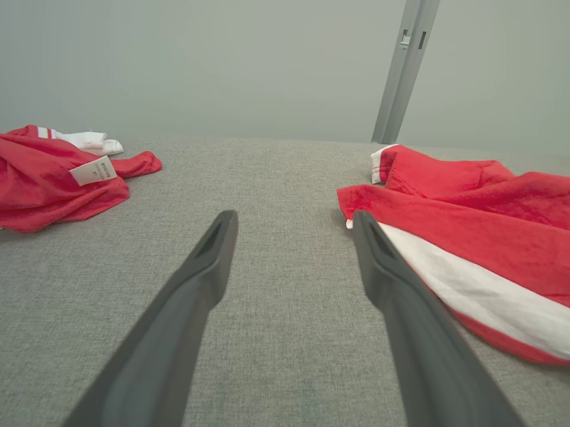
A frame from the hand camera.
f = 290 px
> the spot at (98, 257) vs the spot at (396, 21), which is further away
spot at (396, 21)
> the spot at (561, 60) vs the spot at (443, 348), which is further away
spot at (561, 60)
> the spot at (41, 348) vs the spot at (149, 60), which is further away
spot at (149, 60)
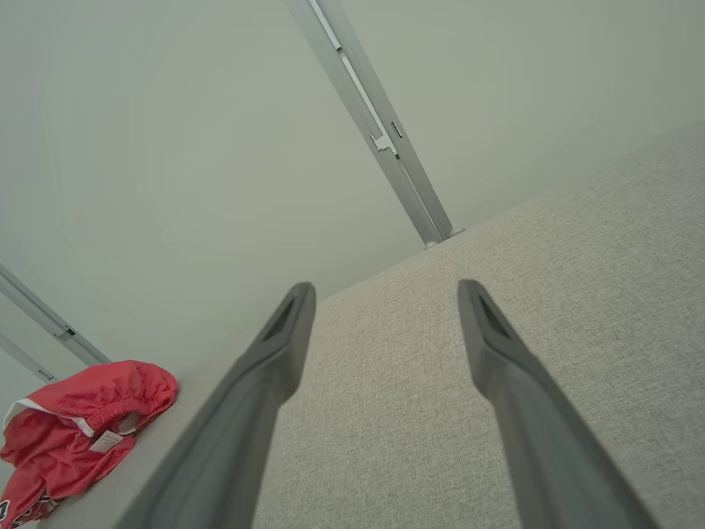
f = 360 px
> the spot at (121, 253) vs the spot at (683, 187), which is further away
spot at (121, 253)
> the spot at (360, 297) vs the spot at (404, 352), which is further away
spot at (360, 297)
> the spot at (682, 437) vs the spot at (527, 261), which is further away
spot at (527, 261)
